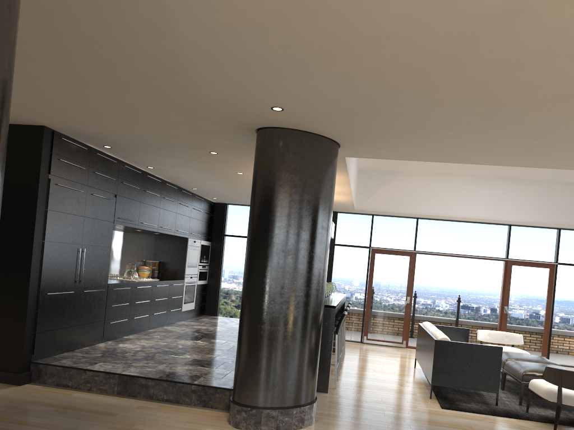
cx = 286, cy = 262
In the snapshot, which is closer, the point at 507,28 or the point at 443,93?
the point at 507,28

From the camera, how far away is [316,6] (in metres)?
2.31

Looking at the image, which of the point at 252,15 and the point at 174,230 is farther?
the point at 174,230

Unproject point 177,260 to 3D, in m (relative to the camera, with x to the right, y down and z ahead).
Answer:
(-2.11, -0.04, 9.58)

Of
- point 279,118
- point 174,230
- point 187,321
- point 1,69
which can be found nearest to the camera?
point 1,69

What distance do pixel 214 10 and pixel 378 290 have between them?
848cm

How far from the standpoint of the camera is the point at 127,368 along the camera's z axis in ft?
17.7

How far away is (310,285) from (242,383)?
1.09 meters

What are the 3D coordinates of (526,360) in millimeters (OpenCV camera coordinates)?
(3426, 1405, 7091)

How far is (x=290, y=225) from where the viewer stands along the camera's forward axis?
14.6ft

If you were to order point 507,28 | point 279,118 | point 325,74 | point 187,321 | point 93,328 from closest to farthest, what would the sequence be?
point 507,28 < point 325,74 < point 279,118 < point 93,328 < point 187,321

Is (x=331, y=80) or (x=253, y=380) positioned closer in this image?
(x=331, y=80)

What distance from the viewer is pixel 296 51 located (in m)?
2.83

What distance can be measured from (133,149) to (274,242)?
8.70 feet

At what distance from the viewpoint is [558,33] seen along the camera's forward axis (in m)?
2.36

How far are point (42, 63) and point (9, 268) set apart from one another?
2.63 metres

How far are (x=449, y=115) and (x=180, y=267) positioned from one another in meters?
6.83

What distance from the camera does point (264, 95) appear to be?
3.62 m

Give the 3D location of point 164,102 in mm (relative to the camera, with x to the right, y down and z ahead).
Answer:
(-994, -1297, 4016)

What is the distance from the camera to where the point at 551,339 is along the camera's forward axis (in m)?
9.91

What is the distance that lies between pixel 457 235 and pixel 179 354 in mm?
6444

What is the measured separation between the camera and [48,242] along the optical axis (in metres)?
5.38

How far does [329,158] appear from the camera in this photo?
4.68 m
